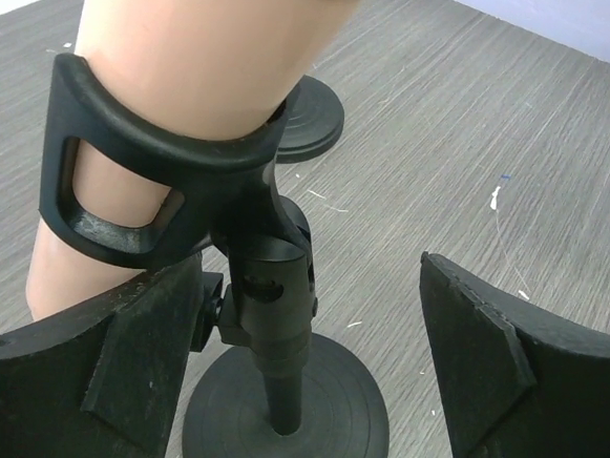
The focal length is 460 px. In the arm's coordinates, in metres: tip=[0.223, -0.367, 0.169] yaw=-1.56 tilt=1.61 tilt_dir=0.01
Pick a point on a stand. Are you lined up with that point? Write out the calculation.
Stand: at (313, 131)
Where the gripper would land, going straight down: (299, 404)
Offset right in the picture: about 0.005 m
Offset up in the picture: about 0.225 m
Picture right, in the arm's axes = (cos(yaw), sin(yaw)) = (cos(-1.56), sin(-1.56)) = (0.011, -1.000)
Picture up, in the arm's axes = (-sin(yaw), cos(yaw)) = (1.000, 0.011)
Move = offset right * picture right + offset up * picture up = 0.005 * (0.011, -1.000) + 0.225 * (1.000, 0.011) = (0.225, -0.003) m
Target = tip + move = (0.223, -0.367) + (0.225, -0.003) = (0.448, -0.370) m
Distance to move = sqrt(0.225^2 + (-0.003)^2) = 0.225 m
Lined up (within 0.02 m)? 0.225 >= 0.02, so no
